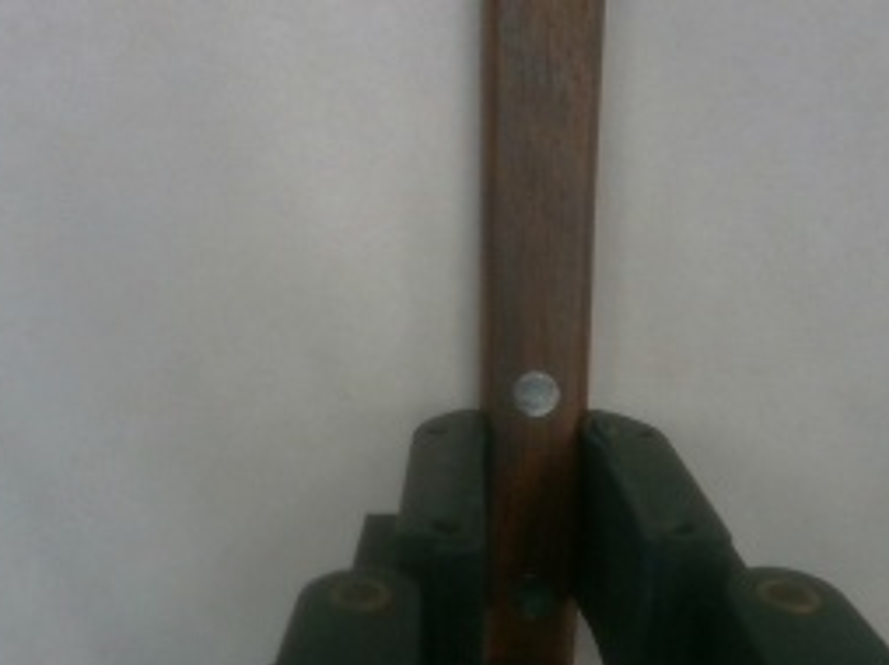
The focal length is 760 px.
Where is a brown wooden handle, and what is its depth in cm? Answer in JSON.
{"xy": [537, 211], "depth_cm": 8.4}
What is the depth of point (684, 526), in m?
0.07
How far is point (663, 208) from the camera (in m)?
0.11
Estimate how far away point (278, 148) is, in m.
0.11
